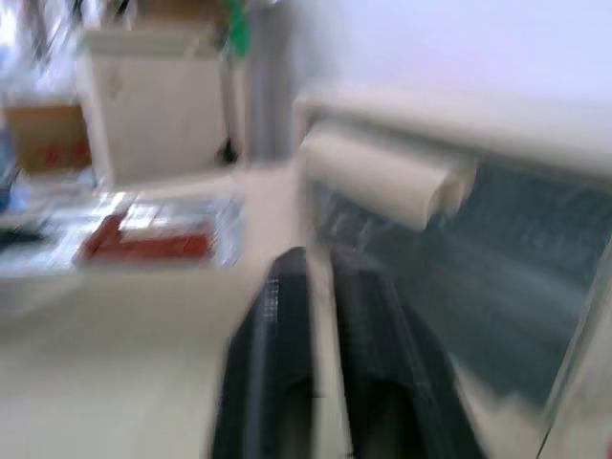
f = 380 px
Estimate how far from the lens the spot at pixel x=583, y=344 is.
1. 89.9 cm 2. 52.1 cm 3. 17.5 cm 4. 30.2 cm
3. 17.5 cm
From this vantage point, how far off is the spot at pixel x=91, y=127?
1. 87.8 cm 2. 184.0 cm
1. 87.8 cm
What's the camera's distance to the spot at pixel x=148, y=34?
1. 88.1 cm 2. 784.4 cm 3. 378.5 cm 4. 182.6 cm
1. 88.1 cm
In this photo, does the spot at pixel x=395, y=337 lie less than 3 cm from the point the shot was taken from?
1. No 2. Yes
1. No
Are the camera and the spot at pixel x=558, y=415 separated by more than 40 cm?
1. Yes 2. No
2. No
